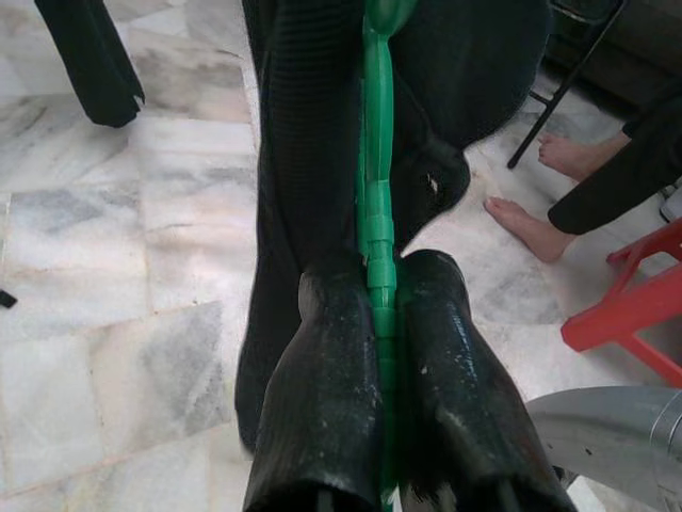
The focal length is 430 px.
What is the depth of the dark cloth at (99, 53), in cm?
86.7
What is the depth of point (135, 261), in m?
0.88
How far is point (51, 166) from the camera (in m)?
0.96
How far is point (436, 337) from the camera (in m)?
0.06
